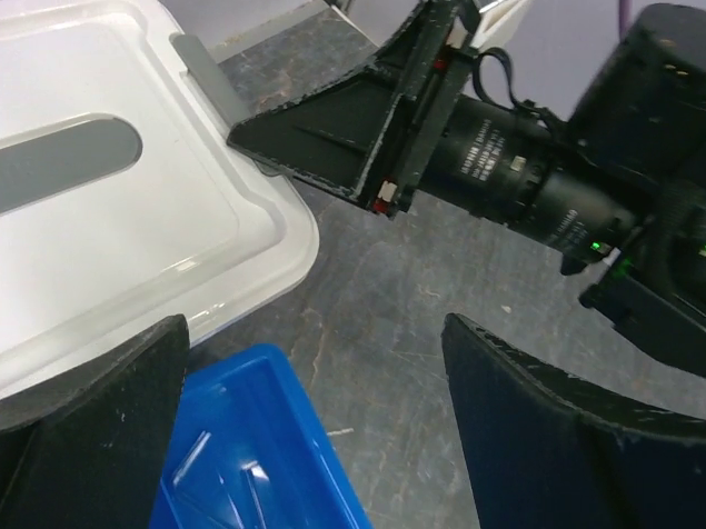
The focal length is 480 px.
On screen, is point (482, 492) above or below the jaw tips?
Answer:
below
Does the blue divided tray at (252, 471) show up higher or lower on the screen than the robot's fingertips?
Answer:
lower
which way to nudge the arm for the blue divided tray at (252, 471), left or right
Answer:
left
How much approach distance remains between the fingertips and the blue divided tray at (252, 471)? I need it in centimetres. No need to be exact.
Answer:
2
